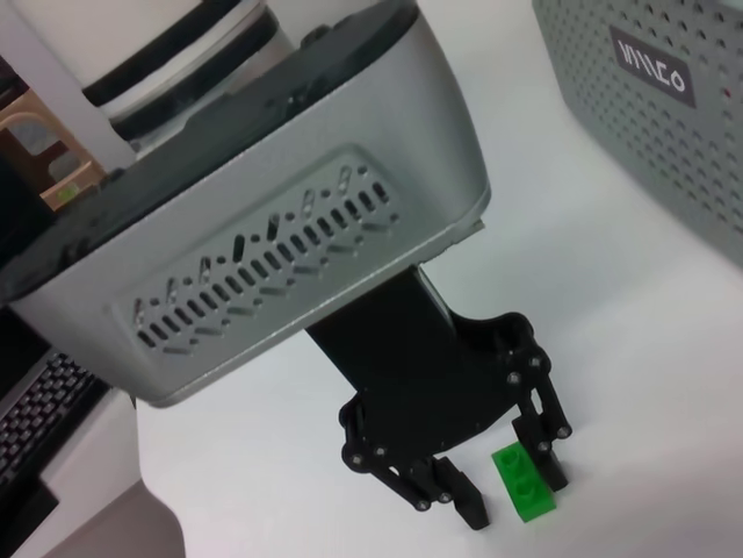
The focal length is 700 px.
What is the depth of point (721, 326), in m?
0.32
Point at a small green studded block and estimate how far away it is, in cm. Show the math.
Location: (529, 493)
Opposite edges: (508, 446), (540, 515)
Span in the image = sqrt((540 - 508)**2 + (515 - 446)**2) = 76 px
Actual span ~ 3.1 cm
Distance = focal length * actual span / span in the image = 700 * 3.1 / 76 = 28.6 cm
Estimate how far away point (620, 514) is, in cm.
28.5
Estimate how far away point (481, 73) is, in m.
0.53
